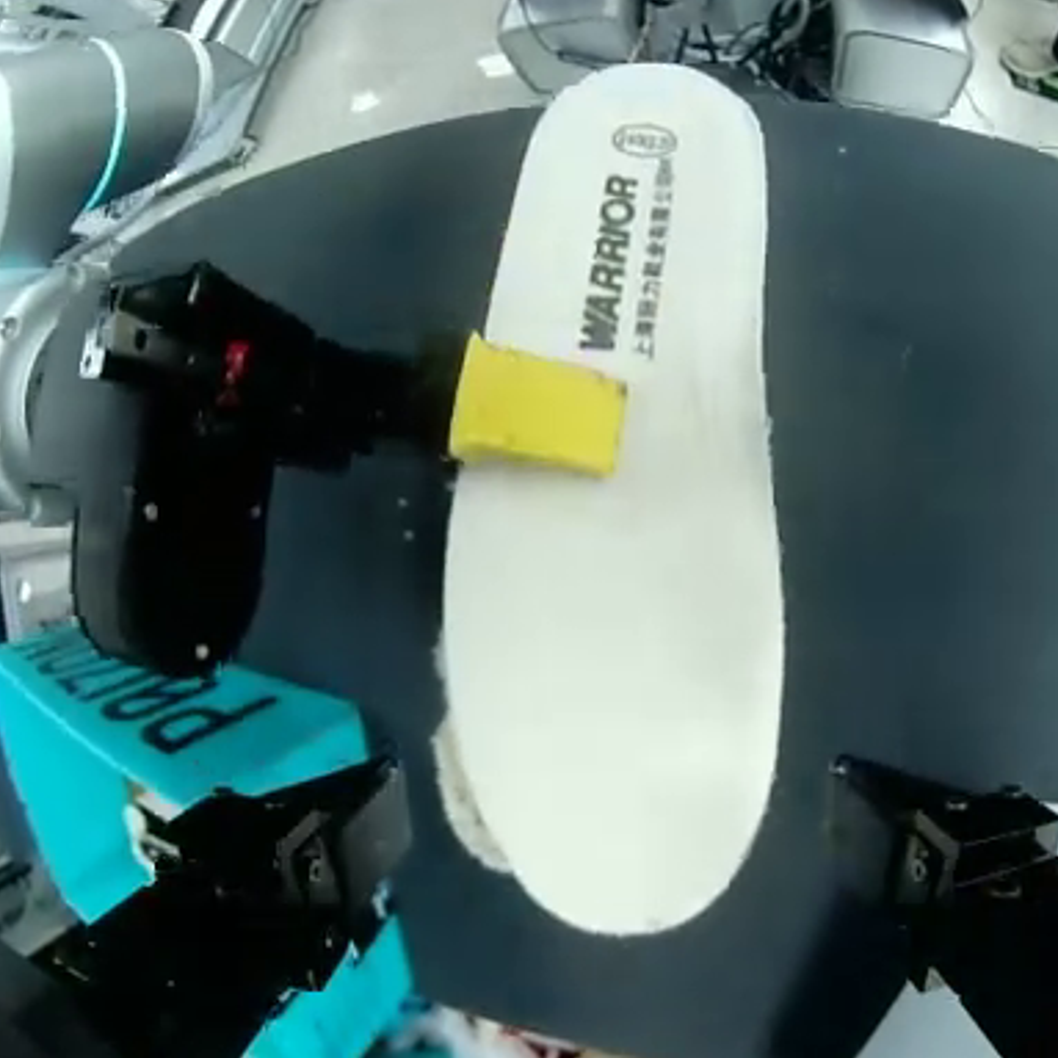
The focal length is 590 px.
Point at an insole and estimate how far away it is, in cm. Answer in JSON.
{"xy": [614, 495], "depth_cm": 13.4}
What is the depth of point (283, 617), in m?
0.361
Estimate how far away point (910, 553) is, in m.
0.264
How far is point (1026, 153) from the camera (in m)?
0.207
